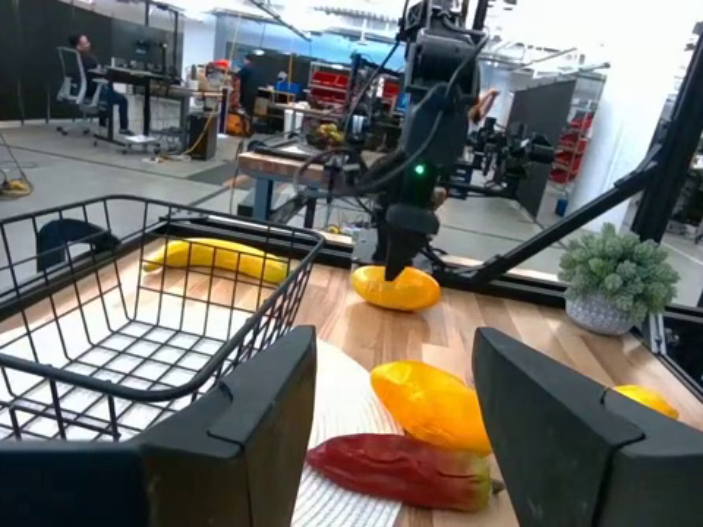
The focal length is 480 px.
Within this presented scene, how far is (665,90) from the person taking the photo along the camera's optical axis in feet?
12.732

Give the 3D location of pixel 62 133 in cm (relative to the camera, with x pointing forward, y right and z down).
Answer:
(521.7, -315.9, -141.7)

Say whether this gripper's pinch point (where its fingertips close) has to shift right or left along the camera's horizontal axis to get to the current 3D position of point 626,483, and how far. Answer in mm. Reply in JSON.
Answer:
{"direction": "right", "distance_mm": 21}

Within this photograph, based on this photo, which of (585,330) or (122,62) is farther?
(122,62)

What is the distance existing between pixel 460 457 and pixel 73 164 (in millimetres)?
4768

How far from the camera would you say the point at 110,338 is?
438mm

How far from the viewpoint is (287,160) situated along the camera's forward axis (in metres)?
1.747

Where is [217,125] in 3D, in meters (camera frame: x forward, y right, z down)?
(4.811, -1.347, -1.395)

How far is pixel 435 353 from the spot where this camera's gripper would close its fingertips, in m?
0.434

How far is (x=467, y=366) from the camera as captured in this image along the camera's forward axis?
1.670 ft

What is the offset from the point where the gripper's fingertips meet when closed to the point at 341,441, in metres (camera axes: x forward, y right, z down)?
(0.224, -0.019, 0.105)

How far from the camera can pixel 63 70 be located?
4.568m

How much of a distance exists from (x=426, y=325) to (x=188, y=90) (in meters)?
4.782

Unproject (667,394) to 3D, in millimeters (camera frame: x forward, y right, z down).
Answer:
(504, 344, 143)

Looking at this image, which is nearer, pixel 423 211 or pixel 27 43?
pixel 423 211

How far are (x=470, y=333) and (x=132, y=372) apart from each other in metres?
0.385

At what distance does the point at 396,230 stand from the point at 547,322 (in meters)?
0.270

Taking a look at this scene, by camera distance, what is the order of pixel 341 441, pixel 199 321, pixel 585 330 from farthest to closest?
pixel 585 330 → pixel 199 321 → pixel 341 441

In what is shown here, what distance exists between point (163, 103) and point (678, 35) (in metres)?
4.732

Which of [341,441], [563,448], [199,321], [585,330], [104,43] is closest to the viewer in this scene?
[563,448]

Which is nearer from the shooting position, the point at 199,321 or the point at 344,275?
the point at 199,321

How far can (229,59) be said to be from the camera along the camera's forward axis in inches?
183.42

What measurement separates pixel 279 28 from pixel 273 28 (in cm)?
5.8

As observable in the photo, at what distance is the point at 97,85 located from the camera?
15.435 ft

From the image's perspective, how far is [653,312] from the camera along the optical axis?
591mm

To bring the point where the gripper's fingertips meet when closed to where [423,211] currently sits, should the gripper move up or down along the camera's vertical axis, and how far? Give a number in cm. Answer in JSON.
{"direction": "up", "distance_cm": 8.1}

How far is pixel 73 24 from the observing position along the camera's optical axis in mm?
4535
